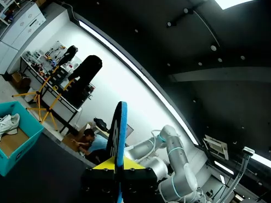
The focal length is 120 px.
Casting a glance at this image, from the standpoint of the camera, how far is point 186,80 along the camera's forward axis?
260.1 cm

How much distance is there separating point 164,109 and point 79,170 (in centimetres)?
347.1

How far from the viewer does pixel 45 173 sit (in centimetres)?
40.0

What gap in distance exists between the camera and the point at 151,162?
1.246ft

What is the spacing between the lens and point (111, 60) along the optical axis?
317.0 centimetres

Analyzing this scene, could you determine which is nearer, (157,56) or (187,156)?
(157,56)

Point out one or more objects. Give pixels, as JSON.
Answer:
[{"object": "insole", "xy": [119, 143]}]

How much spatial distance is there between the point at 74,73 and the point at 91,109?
142.3cm

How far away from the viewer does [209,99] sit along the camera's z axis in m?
2.921

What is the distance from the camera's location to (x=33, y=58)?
2.009 meters

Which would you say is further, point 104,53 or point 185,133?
point 185,133

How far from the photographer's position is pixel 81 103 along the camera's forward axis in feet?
8.236

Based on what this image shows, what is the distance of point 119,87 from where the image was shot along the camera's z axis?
3.267 m

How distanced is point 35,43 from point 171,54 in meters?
3.744

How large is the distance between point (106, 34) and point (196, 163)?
5963mm

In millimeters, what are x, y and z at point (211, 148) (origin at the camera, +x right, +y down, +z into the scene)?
(2965, 1651, 3429)

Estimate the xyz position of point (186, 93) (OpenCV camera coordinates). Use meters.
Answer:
(1.692, -0.280, 3.576)

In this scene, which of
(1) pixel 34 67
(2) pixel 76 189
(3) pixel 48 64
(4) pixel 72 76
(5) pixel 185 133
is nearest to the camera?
(2) pixel 76 189
